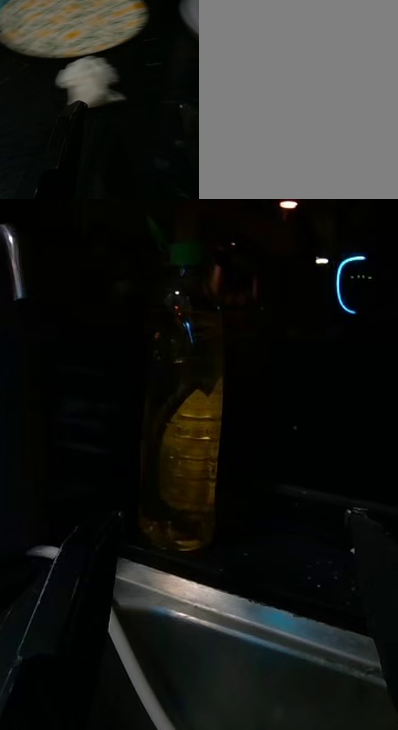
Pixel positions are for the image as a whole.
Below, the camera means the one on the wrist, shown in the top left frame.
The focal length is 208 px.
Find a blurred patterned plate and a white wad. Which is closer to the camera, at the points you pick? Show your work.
Blurred patterned plate: pixel (70, 17), depth: about 28.2 cm
White wad: pixel (87, 79), depth: about 19.6 cm
Compare the depths: 19.6 < 28.2
Closer: white wad
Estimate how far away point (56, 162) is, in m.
0.064
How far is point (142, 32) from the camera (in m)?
0.269
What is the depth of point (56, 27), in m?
0.267
